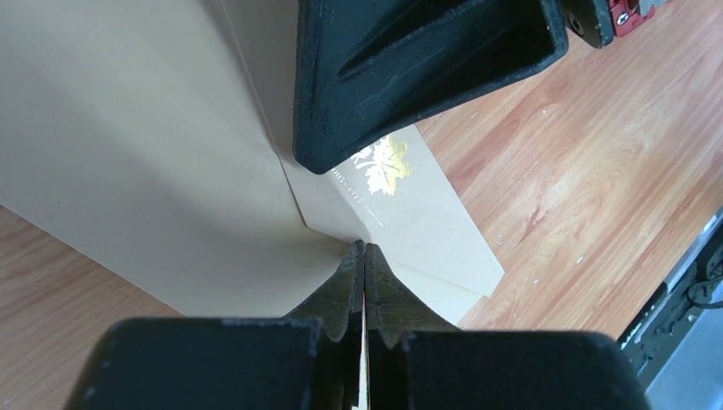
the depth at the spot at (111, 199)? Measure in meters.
~0.106 m
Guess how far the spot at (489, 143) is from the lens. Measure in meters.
~0.177 m
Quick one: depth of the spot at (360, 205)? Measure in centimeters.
~14.9 cm
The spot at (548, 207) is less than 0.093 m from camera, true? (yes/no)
No
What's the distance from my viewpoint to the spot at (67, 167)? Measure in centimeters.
~9.9 cm
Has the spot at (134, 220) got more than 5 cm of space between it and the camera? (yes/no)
Yes
